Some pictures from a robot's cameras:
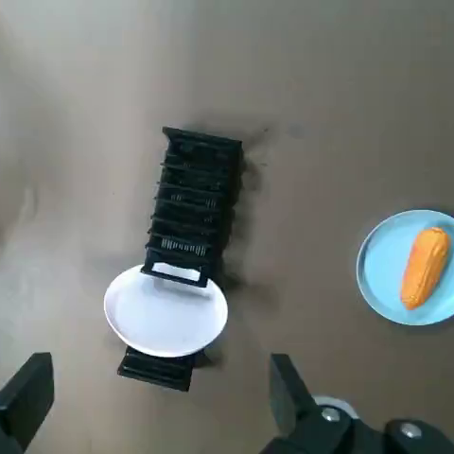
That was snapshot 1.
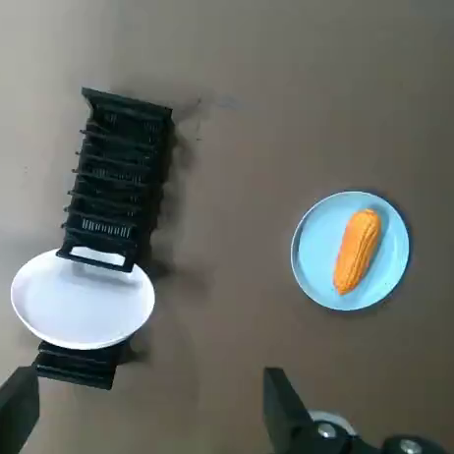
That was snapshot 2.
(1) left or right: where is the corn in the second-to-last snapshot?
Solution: right
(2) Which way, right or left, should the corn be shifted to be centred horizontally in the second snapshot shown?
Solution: left
